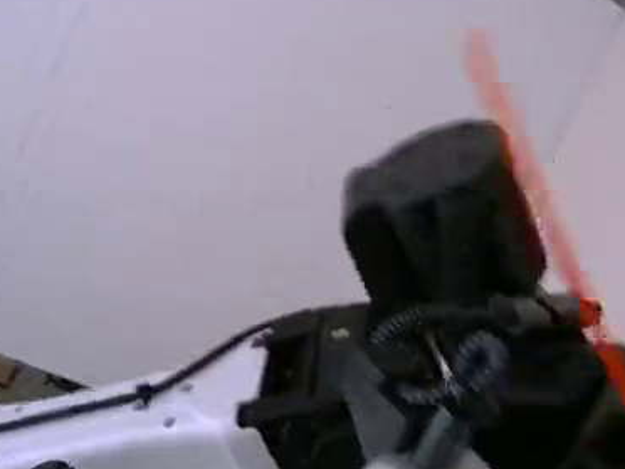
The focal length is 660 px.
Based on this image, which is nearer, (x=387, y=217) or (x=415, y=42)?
(x=387, y=217)

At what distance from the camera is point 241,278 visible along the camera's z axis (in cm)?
87.6

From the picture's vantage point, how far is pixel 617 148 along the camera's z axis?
0.720 meters

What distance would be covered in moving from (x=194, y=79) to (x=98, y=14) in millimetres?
126

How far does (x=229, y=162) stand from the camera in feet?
2.772

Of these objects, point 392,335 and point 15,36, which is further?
point 15,36

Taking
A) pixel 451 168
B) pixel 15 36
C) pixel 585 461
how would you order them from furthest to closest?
pixel 15 36
pixel 451 168
pixel 585 461

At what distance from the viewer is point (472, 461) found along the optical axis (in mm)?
175

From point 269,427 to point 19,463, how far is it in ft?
0.400

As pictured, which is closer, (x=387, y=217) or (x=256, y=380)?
(x=387, y=217)

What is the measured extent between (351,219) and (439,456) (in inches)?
3.93

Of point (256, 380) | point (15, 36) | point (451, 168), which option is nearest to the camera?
point (451, 168)

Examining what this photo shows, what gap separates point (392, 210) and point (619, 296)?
1.530 ft

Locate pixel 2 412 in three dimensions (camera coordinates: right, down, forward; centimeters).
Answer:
(-15.3, 8.9, 34.4)

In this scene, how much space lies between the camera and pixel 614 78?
2.629 ft

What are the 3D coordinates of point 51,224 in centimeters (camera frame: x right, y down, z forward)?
(-31.3, -1.2, 83.9)

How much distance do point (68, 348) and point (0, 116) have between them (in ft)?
0.959

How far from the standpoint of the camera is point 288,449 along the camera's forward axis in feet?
0.889

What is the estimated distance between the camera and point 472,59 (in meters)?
0.849

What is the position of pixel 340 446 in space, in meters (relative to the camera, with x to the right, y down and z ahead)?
(0.012, 0.087, 0.269)

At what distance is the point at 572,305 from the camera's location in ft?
0.795

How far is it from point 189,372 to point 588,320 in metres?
0.179

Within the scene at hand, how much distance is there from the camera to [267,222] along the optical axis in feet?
2.837
